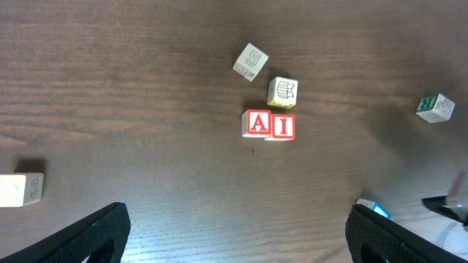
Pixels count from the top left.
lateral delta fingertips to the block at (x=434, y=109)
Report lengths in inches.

My estimate is 11.2 inches right.

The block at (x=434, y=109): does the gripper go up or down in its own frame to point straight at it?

Shift down.

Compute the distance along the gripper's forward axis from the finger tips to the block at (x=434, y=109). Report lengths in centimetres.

About 24.6 centimetres along the axis.

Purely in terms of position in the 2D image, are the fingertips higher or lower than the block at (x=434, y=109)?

The fingertips are lower in the 2D image.

